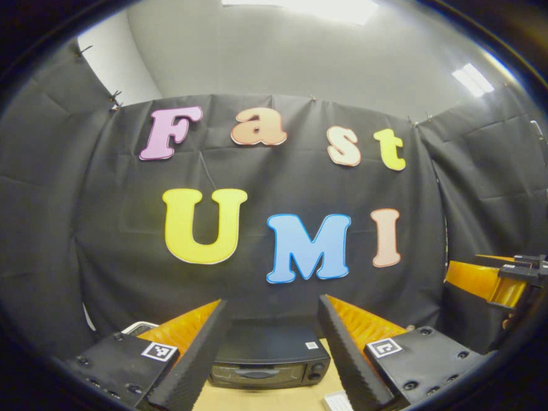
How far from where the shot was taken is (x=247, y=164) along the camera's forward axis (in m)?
0.83

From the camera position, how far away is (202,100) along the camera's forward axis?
0.88 m

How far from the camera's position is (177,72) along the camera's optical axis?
1620 mm

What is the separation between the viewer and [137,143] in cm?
77.4

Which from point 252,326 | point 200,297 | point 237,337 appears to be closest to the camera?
point 237,337

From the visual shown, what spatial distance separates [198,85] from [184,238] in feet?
7.40

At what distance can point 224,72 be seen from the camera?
5.679 feet

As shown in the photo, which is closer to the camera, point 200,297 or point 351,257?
point 200,297

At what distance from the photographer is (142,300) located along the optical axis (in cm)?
63.1

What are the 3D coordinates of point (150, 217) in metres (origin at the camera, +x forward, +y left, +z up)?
(0.723, 0.525, -0.053)

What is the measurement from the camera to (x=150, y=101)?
82.9cm

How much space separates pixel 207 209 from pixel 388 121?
120.7 centimetres

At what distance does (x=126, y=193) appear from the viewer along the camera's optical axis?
0.72 meters

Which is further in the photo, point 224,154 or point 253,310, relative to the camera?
point 224,154

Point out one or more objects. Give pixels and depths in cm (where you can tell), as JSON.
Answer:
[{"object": "white tray", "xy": [339, 405]}, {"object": "black electric oven", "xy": [270, 356], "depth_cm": 37.1}]

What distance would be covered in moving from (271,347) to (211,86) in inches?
107.15

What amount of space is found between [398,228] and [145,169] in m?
1.28

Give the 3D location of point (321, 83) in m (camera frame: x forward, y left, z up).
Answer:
(1.864, -0.571, 1.640)
